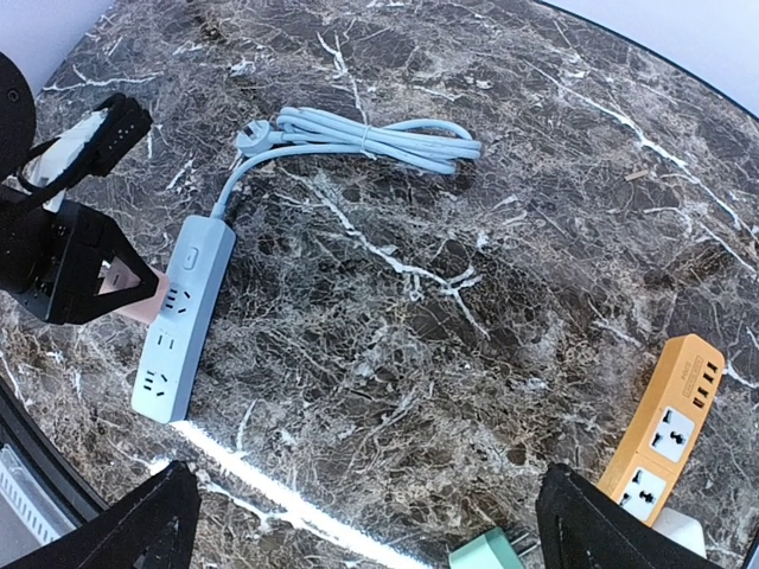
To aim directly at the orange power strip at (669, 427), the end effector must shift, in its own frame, down.
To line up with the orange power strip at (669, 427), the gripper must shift right.
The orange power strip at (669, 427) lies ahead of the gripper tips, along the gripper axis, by 10 centimeters.
